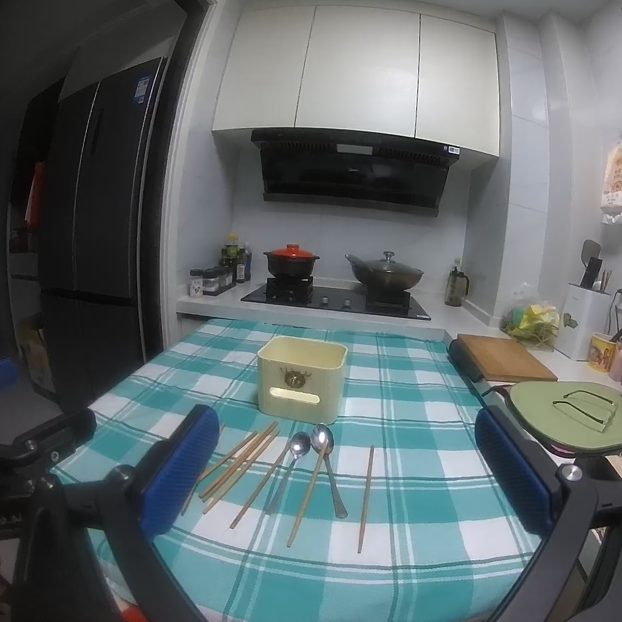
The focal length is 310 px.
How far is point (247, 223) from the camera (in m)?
1.572
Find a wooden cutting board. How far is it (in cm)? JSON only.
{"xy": [503, 360], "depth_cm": 75.8}
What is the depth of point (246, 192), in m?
1.531
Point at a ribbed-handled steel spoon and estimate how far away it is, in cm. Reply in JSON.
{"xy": [321, 436], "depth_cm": 50.6}
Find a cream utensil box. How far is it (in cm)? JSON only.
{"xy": [301, 374], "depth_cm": 54.3}
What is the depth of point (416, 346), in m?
1.041
